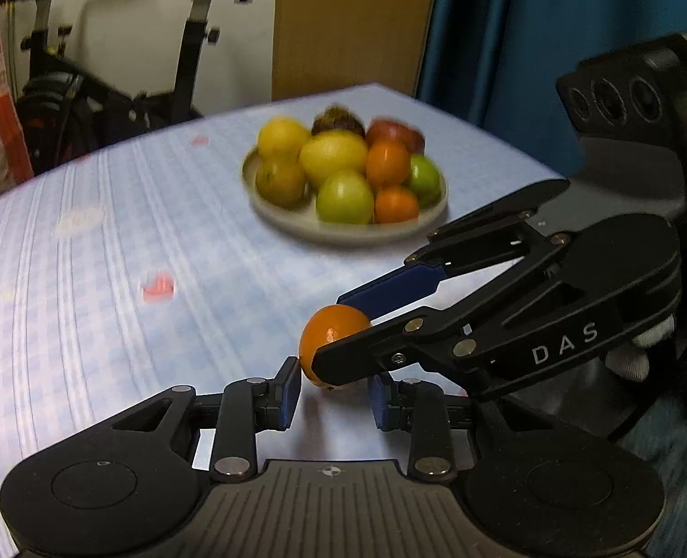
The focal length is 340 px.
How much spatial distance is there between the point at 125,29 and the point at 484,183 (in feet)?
4.314

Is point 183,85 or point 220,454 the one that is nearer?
point 220,454

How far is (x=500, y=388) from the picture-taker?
3.19 inches

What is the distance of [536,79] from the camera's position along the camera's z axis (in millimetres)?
433

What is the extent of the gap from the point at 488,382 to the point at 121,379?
0.193m

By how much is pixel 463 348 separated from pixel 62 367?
230mm

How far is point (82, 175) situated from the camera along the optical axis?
31.5cm

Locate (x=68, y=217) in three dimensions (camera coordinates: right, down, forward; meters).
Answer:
(-0.279, -0.065, 0.260)

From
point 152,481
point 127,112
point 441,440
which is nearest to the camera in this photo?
point 152,481

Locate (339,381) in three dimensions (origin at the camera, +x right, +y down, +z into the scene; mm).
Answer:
(-1, 39, 126)

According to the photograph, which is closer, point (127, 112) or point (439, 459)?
point (439, 459)

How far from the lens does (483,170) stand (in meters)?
0.390

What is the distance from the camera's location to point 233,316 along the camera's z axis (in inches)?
8.21

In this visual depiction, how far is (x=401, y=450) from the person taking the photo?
163 millimetres

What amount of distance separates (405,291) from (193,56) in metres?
0.990

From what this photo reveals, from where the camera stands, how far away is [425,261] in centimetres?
14.5

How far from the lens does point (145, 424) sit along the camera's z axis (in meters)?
0.073

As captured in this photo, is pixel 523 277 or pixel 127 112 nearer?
pixel 523 277

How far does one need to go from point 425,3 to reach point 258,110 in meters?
0.413

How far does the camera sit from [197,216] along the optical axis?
27.3cm

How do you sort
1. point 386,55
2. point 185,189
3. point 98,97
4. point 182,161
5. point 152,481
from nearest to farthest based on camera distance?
point 152,481, point 185,189, point 182,161, point 386,55, point 98,97

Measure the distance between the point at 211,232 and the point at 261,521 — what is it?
0.249m

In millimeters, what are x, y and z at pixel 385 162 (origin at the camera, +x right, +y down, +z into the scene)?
(32, -87, 245)
